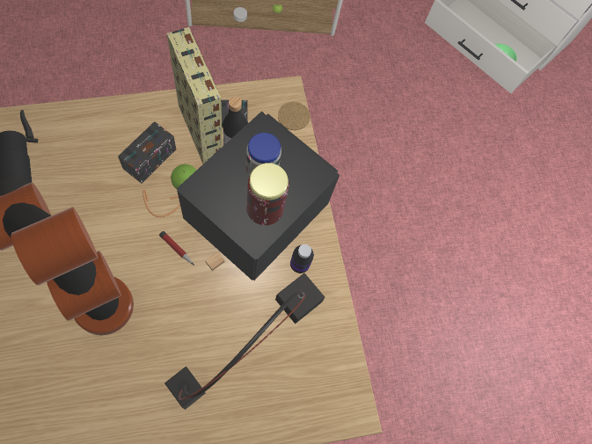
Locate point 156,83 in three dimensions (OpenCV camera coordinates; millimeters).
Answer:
(-571, -567, 2268)

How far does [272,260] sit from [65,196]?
0.556m

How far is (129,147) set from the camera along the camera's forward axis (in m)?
1.401

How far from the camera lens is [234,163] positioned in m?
1.305

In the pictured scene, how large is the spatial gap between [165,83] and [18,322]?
127.6 centimetres

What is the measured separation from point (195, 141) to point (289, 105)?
29.6cm

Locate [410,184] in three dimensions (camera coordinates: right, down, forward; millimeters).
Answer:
(448, -148, 2217)

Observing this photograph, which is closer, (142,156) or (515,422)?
(142,156)

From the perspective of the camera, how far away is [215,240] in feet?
4.437

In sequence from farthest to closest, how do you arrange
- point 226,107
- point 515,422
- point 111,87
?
point 111,87, point 515,422, point 226,107

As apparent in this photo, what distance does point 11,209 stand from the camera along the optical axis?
1091 mm

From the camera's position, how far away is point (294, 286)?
4.359ft

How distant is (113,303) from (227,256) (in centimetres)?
29.4

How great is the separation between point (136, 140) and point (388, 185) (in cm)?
110.6

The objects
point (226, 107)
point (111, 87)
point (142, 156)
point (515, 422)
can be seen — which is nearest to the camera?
point (142, 156)

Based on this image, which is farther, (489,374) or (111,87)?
(111,87)

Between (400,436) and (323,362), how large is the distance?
71.6 centimetres

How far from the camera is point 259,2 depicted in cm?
227.2

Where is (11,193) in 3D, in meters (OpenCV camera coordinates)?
(-0.581, -0.058, 1.123)

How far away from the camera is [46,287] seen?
132.0 cm

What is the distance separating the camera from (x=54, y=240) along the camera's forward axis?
0.961 metres

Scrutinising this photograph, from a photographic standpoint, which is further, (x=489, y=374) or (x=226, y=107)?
(x=489, y=374)

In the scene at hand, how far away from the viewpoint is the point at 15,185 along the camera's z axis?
1141 mm
